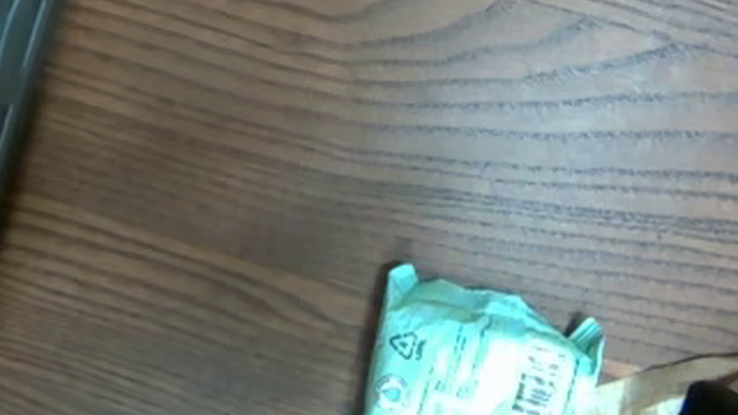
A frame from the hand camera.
<question>Estimate depth: the surface at x=284, y=104.
[A] 6.9 cm
[B] 27.9 cm
[C] 56.4 cm
[D] 13.8 cm</question>
<answer>B</answer>
<question>Check whether the distance from the camera to the surface at x=118, y=296 is below 60 cm.
[A] Yes
[B] No</question>
<answer>A</answer>
<question>How far apart, point to point, are the surface at x=222, y=383 and the surface at x=633, y=307?
[A] 8.5 cm
[B] 4.6 cm
[C] 28.9 cm
[D] 15.7 cm</question>
<answer>D</answer>
